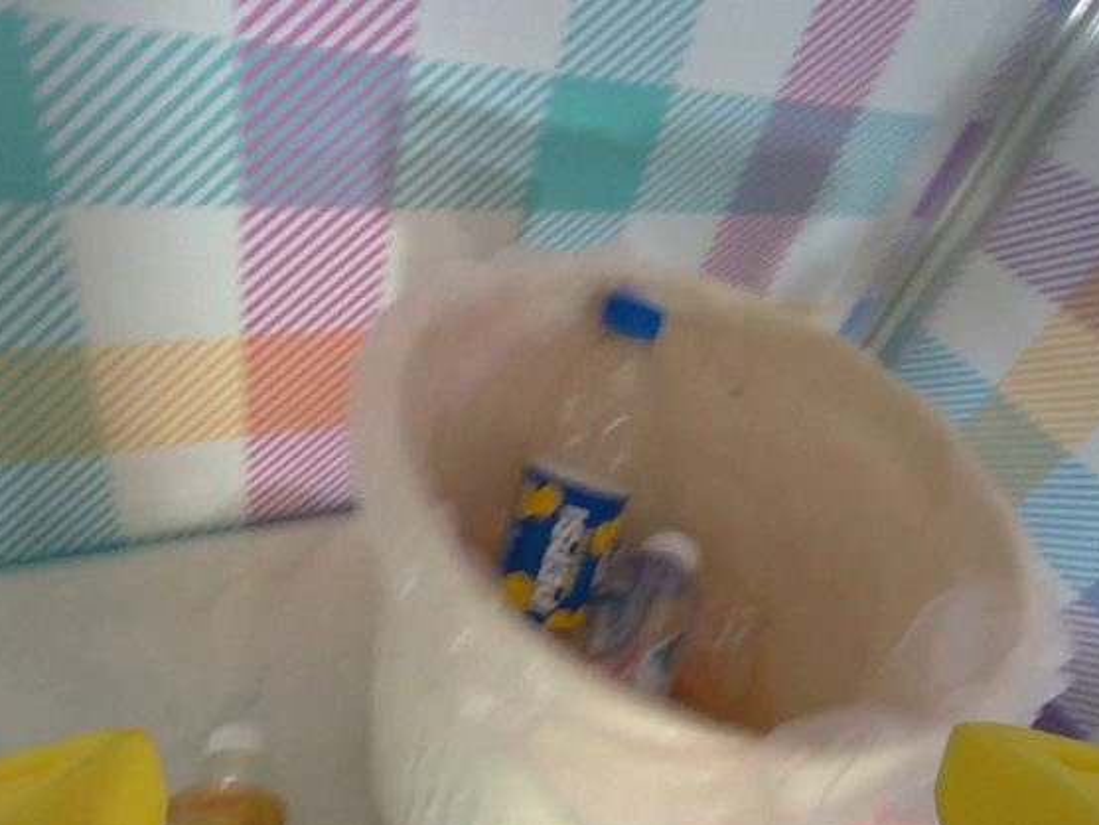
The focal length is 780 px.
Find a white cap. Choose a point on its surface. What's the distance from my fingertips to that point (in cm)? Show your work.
Where the fingertips would meet: pixel (549, 769), depth ~ 9.3 cm
White cap: pixel (669, 543), depth ~ 42.6 cm
Forward = object depth - fingertip depth = 42.6 - 9.3 = 33.3 cm
Right of the fingertips ~ 6.9 cm
Down from the fingertips ~ 0.2 cm
Distance = sqrt(forward**2 + right**2 + down**2) = sqrt(33.3**2 + 6.9**2 + 0.2**2) = 34.0 cm
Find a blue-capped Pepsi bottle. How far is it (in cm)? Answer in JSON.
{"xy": [579, 474], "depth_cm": 38.7}
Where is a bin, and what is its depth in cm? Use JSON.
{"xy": [569, 804], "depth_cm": 24.5}
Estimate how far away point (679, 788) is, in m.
0.22
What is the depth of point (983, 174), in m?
0.66
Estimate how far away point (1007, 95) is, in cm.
62.2
